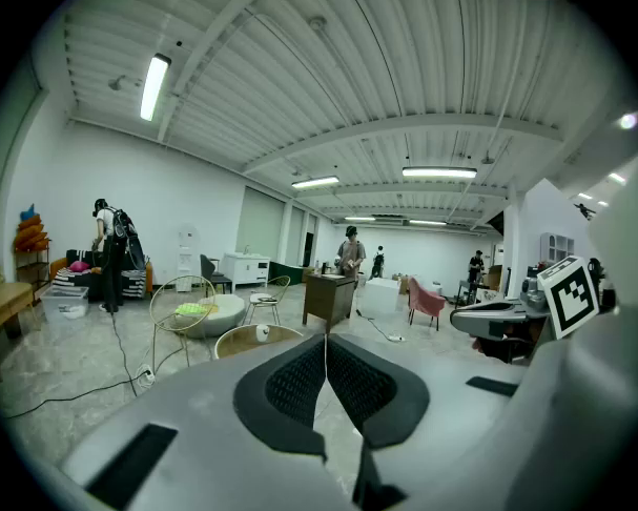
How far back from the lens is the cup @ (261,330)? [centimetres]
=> 90.1
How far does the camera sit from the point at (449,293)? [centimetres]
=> 460.5
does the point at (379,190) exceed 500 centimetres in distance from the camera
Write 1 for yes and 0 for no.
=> 0
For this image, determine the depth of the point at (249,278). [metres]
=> 3.480
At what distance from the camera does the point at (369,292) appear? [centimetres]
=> 320.6
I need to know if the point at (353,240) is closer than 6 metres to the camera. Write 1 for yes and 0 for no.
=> 1
